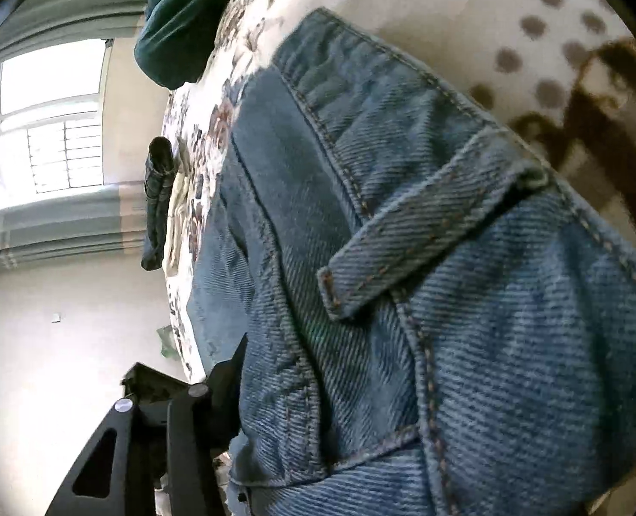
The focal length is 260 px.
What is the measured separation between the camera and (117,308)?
184.7cm

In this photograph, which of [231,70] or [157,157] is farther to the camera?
[157,157]

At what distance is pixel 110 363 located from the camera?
1.55 metres

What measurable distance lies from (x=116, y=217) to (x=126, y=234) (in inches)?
9.19

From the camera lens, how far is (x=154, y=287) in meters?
2.17

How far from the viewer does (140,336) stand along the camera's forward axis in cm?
182.1

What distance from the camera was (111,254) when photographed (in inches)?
83.09

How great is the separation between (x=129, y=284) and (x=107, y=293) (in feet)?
0.79

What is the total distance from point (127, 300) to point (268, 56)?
248.4 centimetres

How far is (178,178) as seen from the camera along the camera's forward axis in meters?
0.45

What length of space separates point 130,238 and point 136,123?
1125mm

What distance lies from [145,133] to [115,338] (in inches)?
64.84

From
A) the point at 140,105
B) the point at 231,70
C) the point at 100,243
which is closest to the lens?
the point at 231,70

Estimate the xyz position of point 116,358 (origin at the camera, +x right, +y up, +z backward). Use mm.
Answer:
(-1648, -795, -1608)

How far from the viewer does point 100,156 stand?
1.38 meters

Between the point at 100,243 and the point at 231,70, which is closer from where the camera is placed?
the point at 231,70

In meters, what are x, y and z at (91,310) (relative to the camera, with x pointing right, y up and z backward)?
(-2.005, -0.430, -1.693)

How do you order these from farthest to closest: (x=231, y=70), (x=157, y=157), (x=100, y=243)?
(x=100, y=243) → (x=157, y=157) → (x=231, y=70)

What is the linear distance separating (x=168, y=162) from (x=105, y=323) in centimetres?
210.6

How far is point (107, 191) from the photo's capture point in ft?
5.18

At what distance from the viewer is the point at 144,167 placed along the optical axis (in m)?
1.69

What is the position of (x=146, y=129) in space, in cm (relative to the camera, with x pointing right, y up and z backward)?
(-118.8, 91.9, -142.7)
